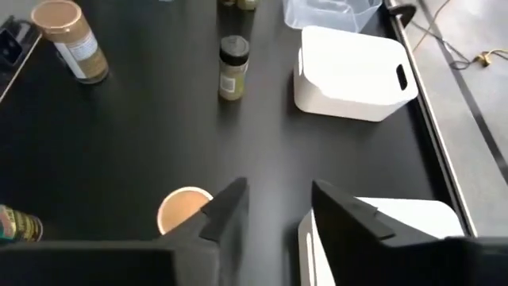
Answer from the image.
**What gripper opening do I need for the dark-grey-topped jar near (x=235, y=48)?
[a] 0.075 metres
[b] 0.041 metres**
b

